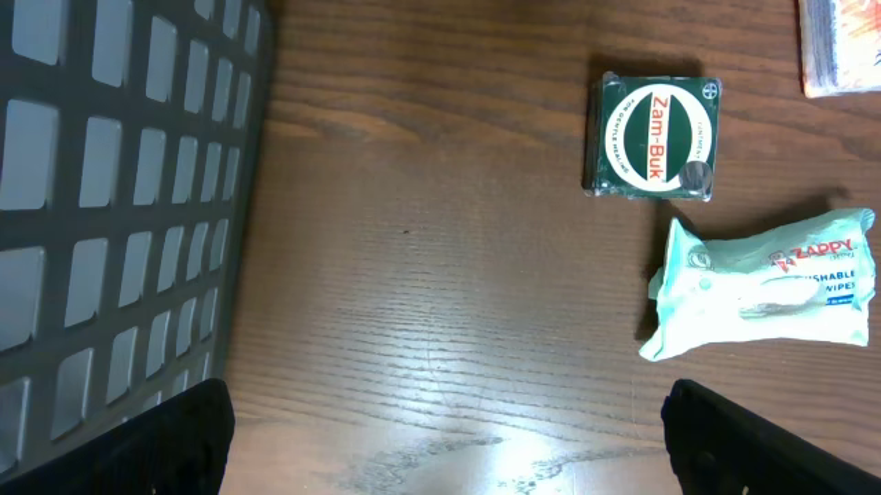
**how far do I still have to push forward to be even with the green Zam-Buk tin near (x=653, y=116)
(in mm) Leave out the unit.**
169

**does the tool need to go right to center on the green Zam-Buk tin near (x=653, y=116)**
yes

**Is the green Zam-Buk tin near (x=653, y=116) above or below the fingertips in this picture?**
above

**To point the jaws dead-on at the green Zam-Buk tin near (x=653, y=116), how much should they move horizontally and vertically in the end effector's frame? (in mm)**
109 to the right, then 32 up

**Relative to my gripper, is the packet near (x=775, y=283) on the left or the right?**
right

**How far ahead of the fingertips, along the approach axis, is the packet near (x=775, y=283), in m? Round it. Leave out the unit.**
0.12

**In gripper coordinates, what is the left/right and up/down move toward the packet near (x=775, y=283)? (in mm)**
169 to the right, then 43 down

